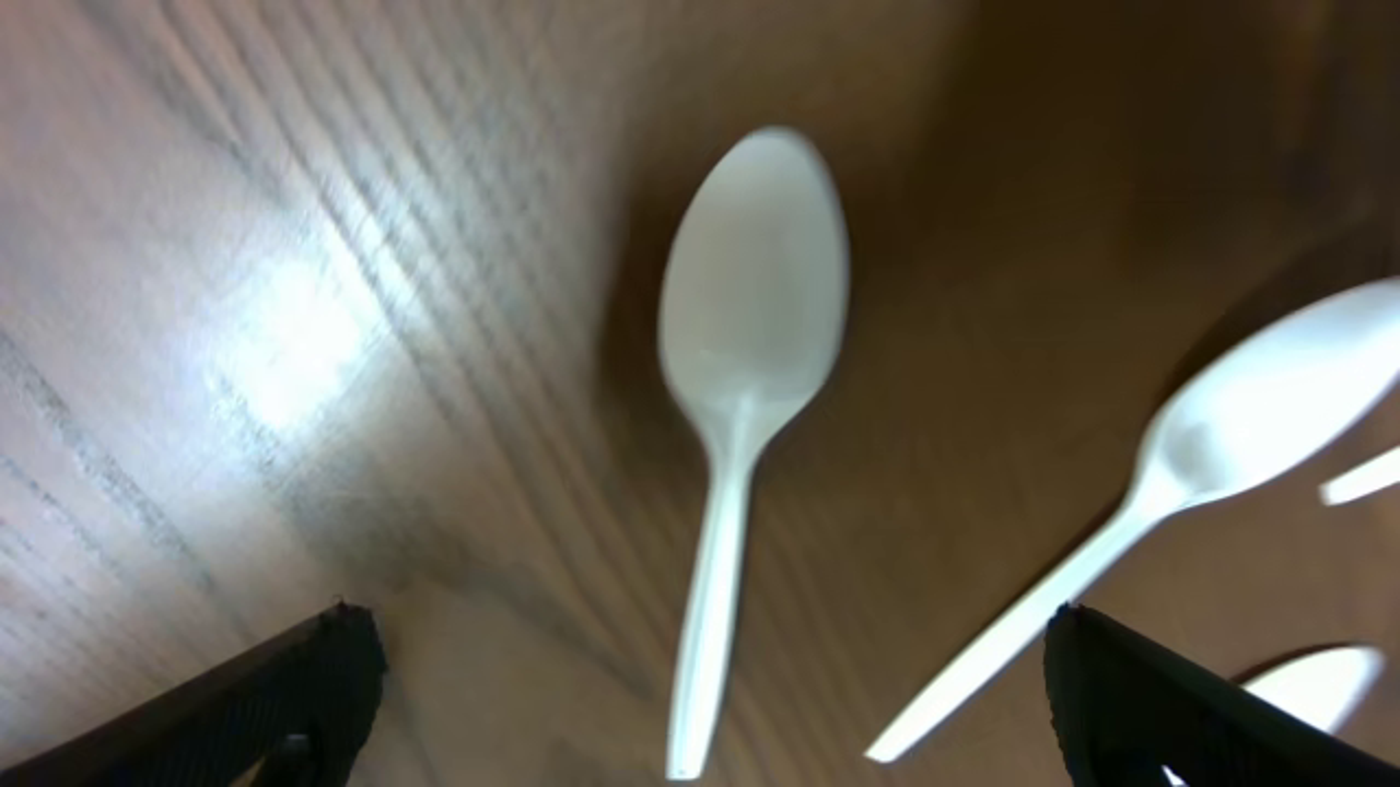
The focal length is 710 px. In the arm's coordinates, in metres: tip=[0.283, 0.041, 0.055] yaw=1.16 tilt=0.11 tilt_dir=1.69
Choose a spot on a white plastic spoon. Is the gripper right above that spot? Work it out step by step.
White plastic spoon: at (1315, 687)
Going straight down, the gripper lands at: (671, 427)
Error right in the image ~ 0.181 m
Error up in the image ~ -0.084 m
Image right, in the arm's axes = (cos(yaw), sin(yaw)) = (cos(1.16), sin(1.16)) = (0.399, 0.917)
Image up, in the arm's axes = (-sin(yaw), cos(yaw)) = (-0.917, 0.399)
Move = error right * image right + error up * image up = 0.181 * (0.399, 0.917) + (-0.084) * (-0.917, 0.399) = (0.149, 0.132) m
Goal = tip + move = (0.283, 0.041) + (0.149, 0.132) = (0.432, 0.173) m
Length of the move = sqrt(0.149**2 + 0.132**2) = 0.199 m
Lined up (within 0.02 m)? 0.199 >= 0.02, so no
